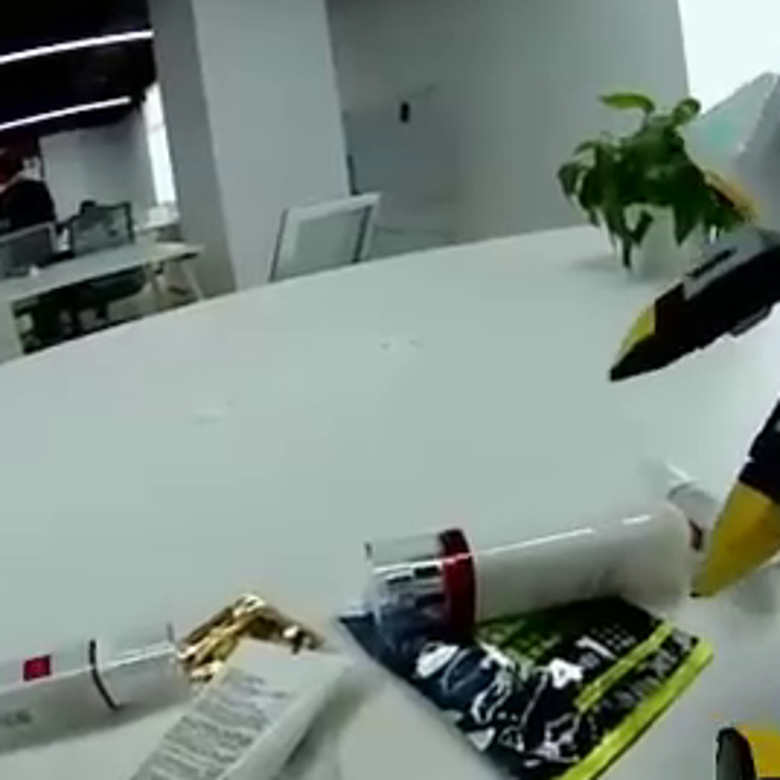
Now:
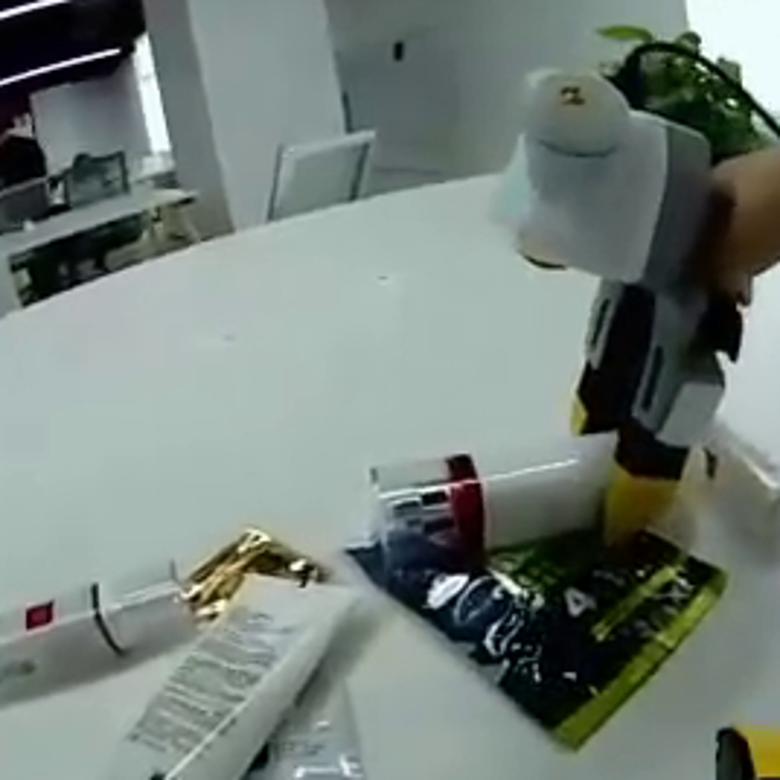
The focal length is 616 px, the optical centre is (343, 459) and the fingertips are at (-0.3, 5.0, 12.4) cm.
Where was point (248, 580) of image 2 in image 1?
[243, 644]
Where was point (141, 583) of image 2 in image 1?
[137, 642]
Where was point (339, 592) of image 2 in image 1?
[330, 660]
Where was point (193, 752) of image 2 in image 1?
out of view
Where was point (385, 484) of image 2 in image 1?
[379, 559]
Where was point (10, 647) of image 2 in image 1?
[7, 697]
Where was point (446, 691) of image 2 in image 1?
[433, 756]
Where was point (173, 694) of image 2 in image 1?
[167, 752]
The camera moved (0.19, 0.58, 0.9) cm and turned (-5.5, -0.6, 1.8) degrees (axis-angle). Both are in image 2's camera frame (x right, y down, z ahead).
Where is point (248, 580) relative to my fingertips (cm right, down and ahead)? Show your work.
Same point in image 1: (243, 644)
Lens distortion: small
Without the rotation = (243, 644) rotated by (5.5, 0.6, -1.8) degrees = (257, 584)
Parallax in x = 257 - 248 = 9 px, too small to triangulate
Depth by eye ~ 28.1 cm
Right of the camera ~ -4.4 cm
Down from the camera ~ 5.7 cm
Offset = (right, down, depth) - fingertips = (-4.4, 5.7, 28.1) - (-0.3, 5.0, 12.4) = (-4.1, 0.7, 15.7) cm
Would closing now pinch that exact spot? no
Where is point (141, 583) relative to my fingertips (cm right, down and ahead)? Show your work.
Same point in image 1: (137, 642)
Lens distortion: too large to triangulate
Depth by eye ~ 27.4 cm
Right of the camera ~ -9.5 cm
Down from the camera ~ 5.8 cm
Offset = (right, down, depth) - fingertips = (-9.5, 5.8, 27.4) - (-0.3, 5.0, 12.4) = (-9.2, 0.8, 15.0) cm
Would closing now pinch that exact spot? no
